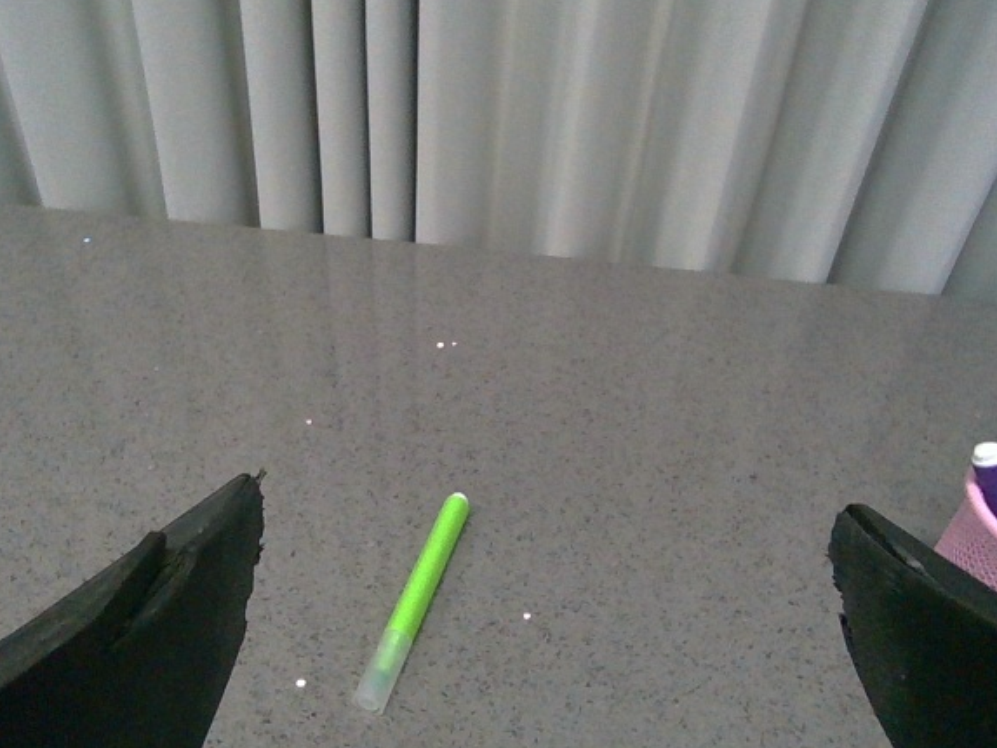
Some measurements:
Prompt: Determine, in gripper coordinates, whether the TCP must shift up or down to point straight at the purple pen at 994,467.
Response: Move down.

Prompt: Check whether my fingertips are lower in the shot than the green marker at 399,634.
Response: No.

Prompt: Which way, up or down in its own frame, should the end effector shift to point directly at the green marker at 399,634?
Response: Shift down.

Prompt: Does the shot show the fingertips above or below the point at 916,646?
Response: In the shot, the fingertips are above the point at 916,646.

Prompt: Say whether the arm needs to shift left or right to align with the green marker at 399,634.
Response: Left, I think.

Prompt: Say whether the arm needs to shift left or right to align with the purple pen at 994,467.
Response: Right, I think.

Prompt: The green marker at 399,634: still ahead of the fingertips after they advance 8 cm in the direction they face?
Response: yes

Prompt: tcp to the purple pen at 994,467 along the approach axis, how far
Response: Roughly 168 mm.

